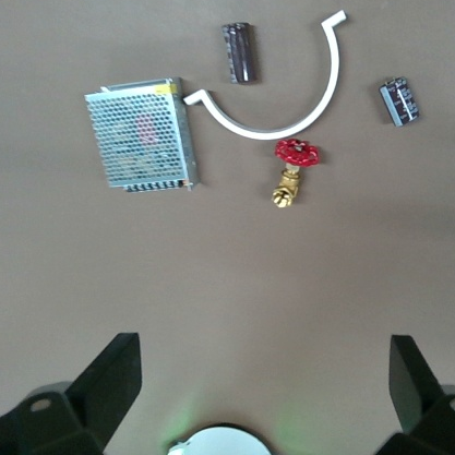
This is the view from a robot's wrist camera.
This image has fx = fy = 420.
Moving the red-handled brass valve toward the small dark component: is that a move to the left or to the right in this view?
right
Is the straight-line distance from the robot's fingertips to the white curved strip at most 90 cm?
yes
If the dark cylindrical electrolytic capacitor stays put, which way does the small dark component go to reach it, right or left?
left
